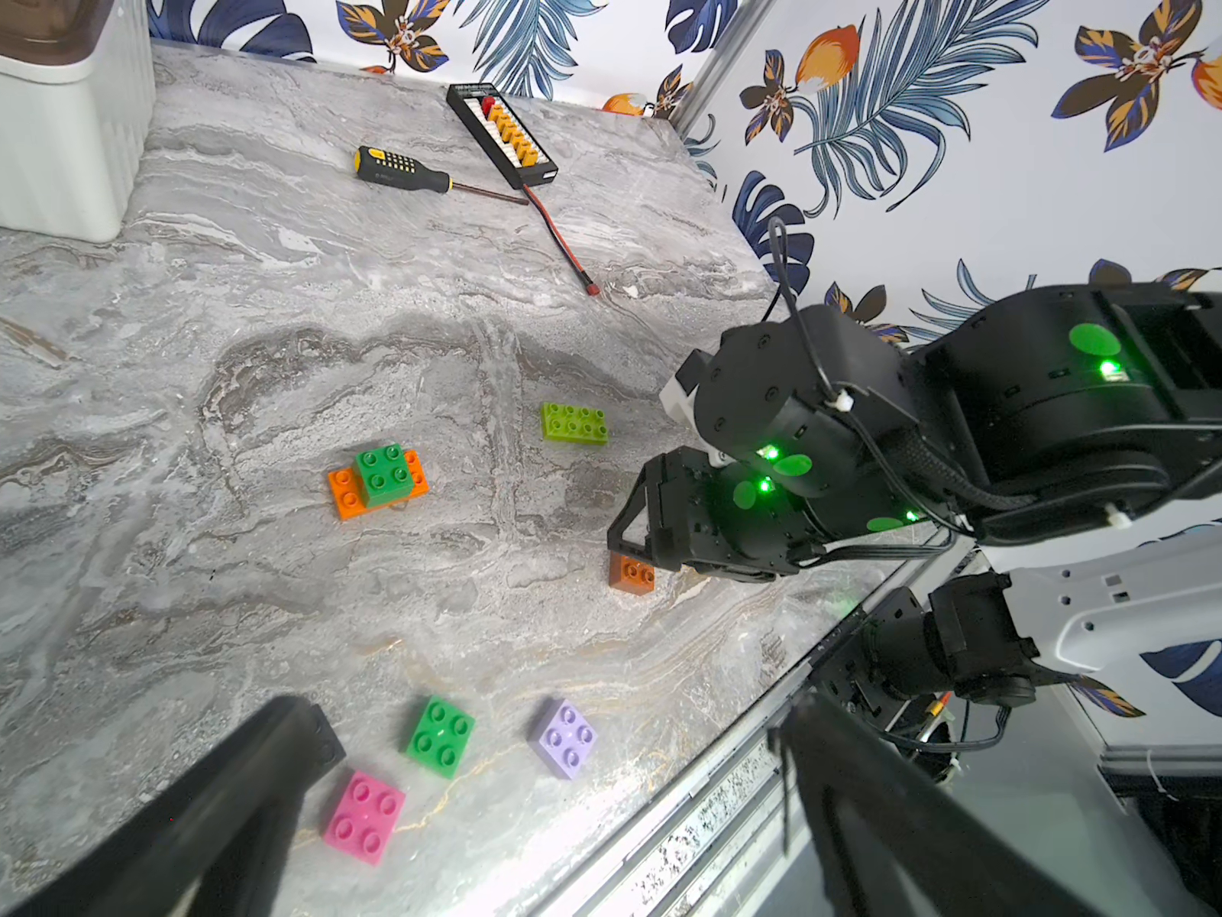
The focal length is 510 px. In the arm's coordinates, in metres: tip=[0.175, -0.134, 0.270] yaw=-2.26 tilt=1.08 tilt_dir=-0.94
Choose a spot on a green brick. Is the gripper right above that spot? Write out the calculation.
Green brick: pixel (439, 740)
Where the gripper would land: (357, 759)
Offset right in the image ≈ 0.042 m
Offset up in the image ≈ 0.009 m
Image right, in the arm's axes = (cos(yaw), sin(yaw)) = (cos(-2.26), sin(-2.26)) = (-0.636, -0.772)
Image up, in the arm's axes = (-sin(yaw), cos(yaw)) = (0.772, -0.636)
Move = offset right × image right + offset up × image up = 0.042 × (-0.636, -0.772) + 0.009 × (0.772, -0.636) = (-0.020, -0.038) m
New position = tip + move = (0.175, -0.134) + (-0.020, -0.038) = (0.155, -0.172) m
Distance to move = √((-0.020)² + (-0.038)²) = 0.043 m
Lined up (within 0.02 m)? 0.043 ≥ 0.02, so no
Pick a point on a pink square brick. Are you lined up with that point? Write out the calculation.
Pink square brick: pixel (368, 810)
Where the gripper would land: (357, 759)
Offset right in the image ≈ 0.008 m
Offset up in the image ≈ -0.023 m
Image right, in the arm's axes = (cos(yaw), sin(yaw)) = (cos(-2.26), sin(-2.26)) = (-0.636, -0.772)
Image up, in the arm's axes = (-sin(yaw), cos(yaw)) = (0.772, -0.636)
Move = offset right × image right + offset up × image up = 0.008 × (-0.636, -0.772) + (-0.023) × (0.772, -0.636) = (-0.023, 0.008) m
New position = tip + move = (0.175, -0.134) + (-0.023, 0.008) = (0.152, -0.126) m
Distance to move = √((-0.023)² + 0.008²) = 0.024 m
Lined up (within 0.02 m)? 0.024 ≥ 0.02, so no
